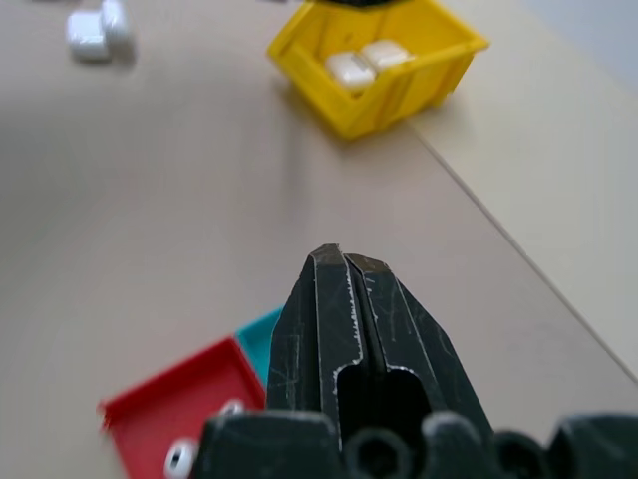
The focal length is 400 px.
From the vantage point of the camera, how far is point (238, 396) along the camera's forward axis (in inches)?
8.72

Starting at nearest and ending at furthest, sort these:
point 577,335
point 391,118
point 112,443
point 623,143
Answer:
point 112,443 < point 577,335 < point 391,118 < point 623,143

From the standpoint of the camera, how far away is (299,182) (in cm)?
32.1

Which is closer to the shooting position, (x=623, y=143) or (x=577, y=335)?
(x=577, y=335)

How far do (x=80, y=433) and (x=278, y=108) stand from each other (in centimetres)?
28.8

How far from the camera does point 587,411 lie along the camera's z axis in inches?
10.61

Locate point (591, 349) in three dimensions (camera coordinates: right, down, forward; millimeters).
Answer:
(215, 85, 299)

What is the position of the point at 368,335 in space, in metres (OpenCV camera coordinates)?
(0.009, 0.016, 0.064)

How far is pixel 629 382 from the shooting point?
29.0 centimetres

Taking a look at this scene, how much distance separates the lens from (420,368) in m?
0.059

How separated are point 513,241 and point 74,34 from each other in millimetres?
421

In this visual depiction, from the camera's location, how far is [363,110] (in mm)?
313

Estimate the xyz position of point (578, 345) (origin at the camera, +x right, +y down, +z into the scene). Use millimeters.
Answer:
(204, 82, 298)

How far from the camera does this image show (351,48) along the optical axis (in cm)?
40.5

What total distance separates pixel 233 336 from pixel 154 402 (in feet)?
0.180

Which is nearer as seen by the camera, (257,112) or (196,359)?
(196,359)

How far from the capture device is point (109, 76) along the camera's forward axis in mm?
342

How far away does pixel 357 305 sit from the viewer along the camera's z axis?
6.8cm

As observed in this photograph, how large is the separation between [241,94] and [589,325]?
0.356 metres

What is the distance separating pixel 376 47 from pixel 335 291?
15.80 inches

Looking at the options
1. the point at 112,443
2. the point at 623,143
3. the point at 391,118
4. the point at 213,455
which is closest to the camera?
the point at 213,455

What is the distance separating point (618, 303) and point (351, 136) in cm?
27.0

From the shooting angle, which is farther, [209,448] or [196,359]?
[196,359]
